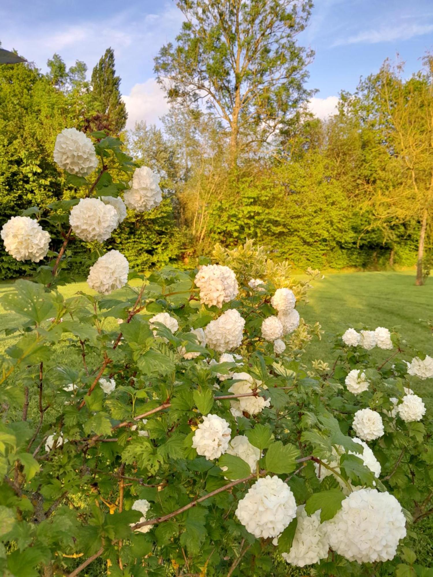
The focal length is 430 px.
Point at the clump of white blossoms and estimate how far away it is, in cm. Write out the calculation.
Position in the image: (367, 526)
Endpoints: (331, 547), (400, 506)
Size in pixels = sqrt((400 - 331)^2 + (547 - 506)^2) = 80 px
Actual size ≈ 8.0 cm
Distance = focal length * actual size / size in pixels = 430 * 8.0 / 80 = 43.0 cm
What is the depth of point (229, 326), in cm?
52.3
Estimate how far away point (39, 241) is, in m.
0.486
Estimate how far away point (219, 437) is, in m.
0.441
